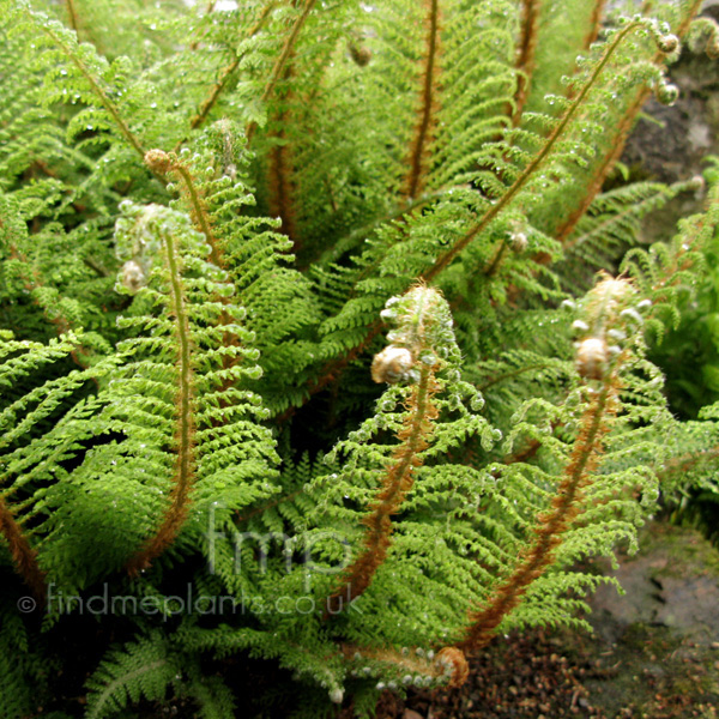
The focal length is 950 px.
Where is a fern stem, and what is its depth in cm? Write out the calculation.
Pixel: (181, 431)
Edges: (145, 568), (174, 240)
Span in pixels = √((174 − 145)² + (568 − 240)²) = 329 px
Actual span ≈ 25.0 cm
Depth = focal length × actual span / span in pixels = 950 × 25.0 / 329 = 72.2 cm
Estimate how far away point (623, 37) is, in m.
0.774
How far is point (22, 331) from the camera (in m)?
0.899
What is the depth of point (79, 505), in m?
0.756
